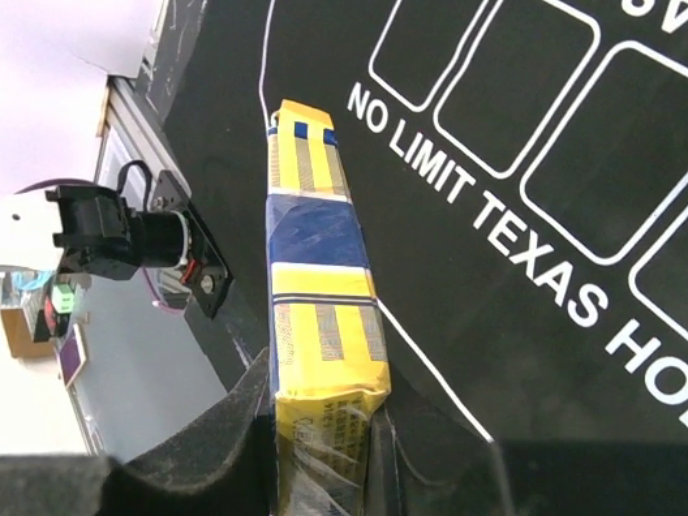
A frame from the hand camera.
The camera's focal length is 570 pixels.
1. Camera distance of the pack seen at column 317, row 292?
roughly 11.1 centimeters
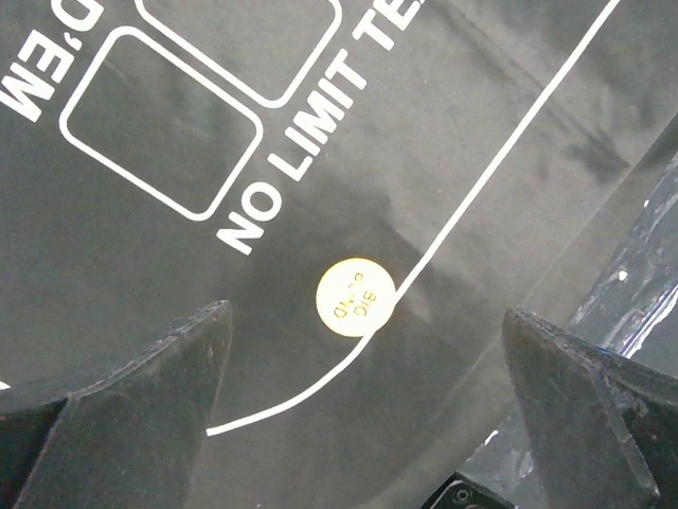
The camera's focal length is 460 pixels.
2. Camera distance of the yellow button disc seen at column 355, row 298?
roughly 29.4 centimeters
